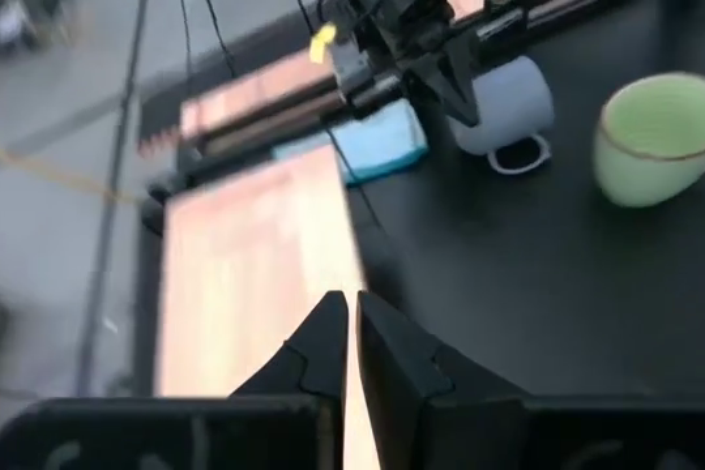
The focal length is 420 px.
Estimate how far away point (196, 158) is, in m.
0.69
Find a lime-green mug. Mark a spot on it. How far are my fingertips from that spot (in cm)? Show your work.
Where the fingertips would meet: pixel (351, 313), depth ≈ 11.0 cm
Lime-green mug: pixel (662, 129), depth ≈ 34.1 cm
Forward = object depth - fingertip depth = 34.1 - 11.0 = 23.1 cm
Right of the fingertips ≈ 27.5 cm
Down from the fingertips ≈ -10.9 cm
Total distance = sqrt(forward^2 + right^2 + down^2) = sqrt(23.1^2 + 27.5^2 + (-10.9)^2) = 37.5 cm
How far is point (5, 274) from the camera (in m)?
2.24
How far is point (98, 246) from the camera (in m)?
2.03
